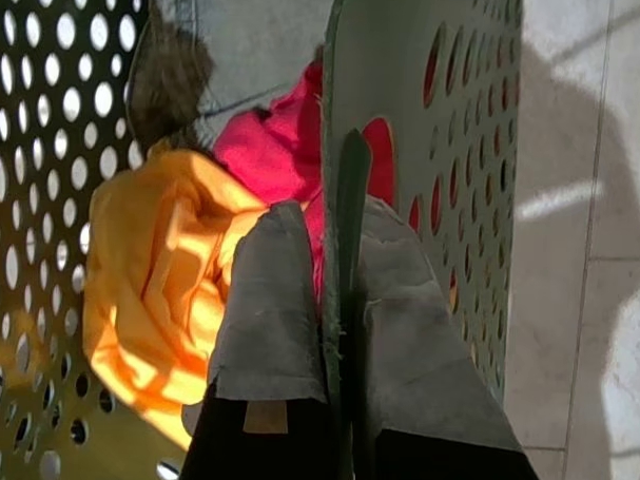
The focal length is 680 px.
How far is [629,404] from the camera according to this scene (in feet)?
2.312

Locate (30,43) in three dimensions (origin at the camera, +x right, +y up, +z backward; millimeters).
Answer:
(-113, 77, -257)

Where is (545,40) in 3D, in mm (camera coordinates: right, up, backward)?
(209, 186, -647)

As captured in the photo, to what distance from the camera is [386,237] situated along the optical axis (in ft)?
0.390

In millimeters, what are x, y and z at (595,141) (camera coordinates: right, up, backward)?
(260, 93, -662)

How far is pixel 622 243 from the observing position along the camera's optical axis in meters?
0.676

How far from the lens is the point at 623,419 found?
0.709 meters

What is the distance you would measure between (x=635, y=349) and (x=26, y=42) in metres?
0.637

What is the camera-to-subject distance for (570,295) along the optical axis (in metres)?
0.687

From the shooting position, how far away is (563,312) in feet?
2.267

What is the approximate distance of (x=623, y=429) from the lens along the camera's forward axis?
0.711m

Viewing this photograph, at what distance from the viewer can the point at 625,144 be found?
0.663 m

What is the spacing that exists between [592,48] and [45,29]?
20.99 inches

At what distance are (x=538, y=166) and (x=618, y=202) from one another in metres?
0.084

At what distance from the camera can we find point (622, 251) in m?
0.677

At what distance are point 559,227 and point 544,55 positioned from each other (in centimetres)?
16.4

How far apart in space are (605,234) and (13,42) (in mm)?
585
